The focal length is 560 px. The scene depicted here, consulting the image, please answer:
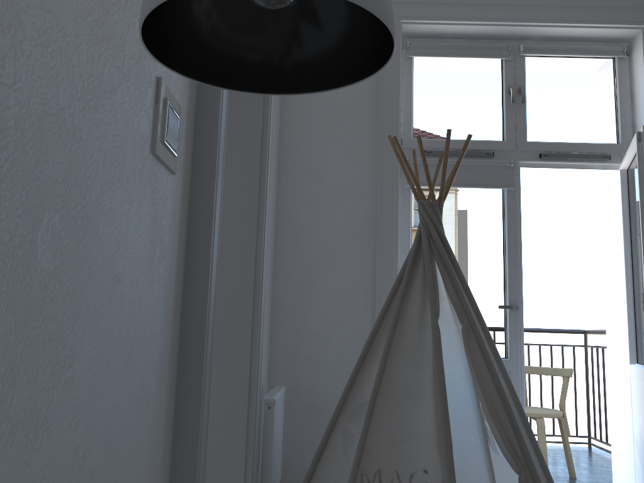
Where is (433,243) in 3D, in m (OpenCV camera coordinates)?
(0.42, -0.01, 2.08)

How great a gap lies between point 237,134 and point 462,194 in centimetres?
141

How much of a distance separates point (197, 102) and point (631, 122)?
2.68 m

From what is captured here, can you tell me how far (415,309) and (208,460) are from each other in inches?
34.5

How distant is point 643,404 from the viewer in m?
2.43

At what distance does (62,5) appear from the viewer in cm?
59

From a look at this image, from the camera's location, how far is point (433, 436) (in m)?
1.76

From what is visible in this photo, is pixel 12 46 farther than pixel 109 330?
No

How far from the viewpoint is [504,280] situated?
2883mm

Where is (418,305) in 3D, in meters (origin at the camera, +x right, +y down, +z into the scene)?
(0.35, 0.22, 2.01)

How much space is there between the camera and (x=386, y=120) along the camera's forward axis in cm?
284

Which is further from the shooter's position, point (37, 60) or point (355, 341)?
point (355, 341)

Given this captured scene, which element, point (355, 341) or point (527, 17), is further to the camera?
point (527, 17)

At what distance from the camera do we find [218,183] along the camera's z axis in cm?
117

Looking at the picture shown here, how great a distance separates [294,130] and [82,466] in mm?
2380

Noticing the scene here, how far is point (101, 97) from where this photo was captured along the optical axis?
690mm

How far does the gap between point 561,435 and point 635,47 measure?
96.8 inches

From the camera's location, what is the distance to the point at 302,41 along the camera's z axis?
53 centimetres

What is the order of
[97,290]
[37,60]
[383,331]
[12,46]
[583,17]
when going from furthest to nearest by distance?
[583,17], [383,331], [97,290], [37,60], [12,46]

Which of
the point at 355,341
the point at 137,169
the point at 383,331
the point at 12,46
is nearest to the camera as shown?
the point at 12,46

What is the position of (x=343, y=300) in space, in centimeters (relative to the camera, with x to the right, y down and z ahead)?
(10, 27, 274)

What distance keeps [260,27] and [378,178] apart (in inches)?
90.4

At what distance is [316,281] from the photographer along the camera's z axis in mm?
2760
